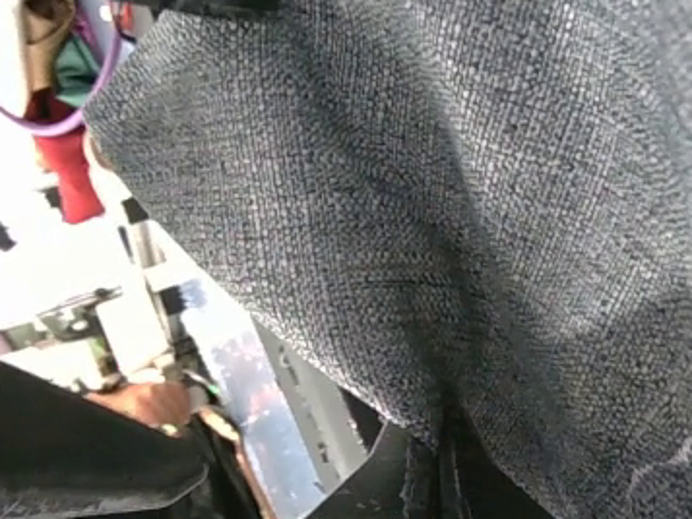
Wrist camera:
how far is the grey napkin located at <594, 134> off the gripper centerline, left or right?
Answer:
Right: 22 millimeters
